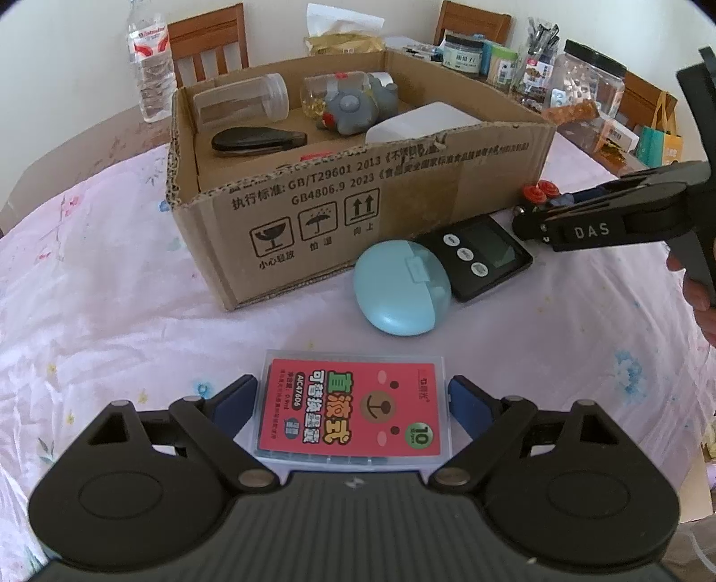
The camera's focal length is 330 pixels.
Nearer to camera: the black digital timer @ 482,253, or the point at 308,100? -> The black digital timer @ 482,253.
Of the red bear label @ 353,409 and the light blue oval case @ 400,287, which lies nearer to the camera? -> The red bear label.
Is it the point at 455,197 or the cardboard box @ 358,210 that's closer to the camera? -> The cardboard box @ 358,210.
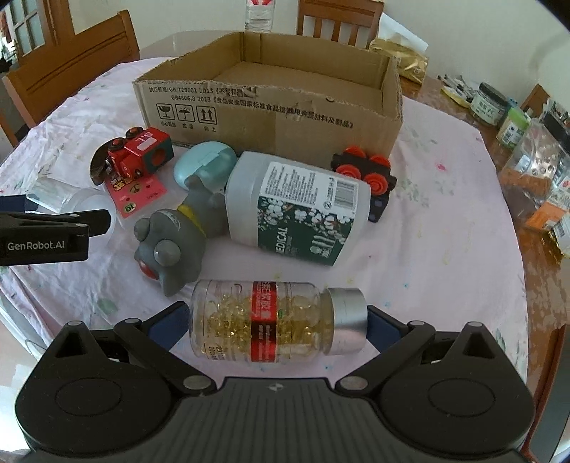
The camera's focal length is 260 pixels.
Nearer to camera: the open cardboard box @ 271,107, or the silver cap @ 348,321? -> The silver cap.
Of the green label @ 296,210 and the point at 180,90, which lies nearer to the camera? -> The green label @ 296,210.
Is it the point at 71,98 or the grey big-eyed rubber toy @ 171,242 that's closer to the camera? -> The grey big-eyed rubber toy @ 171,242.
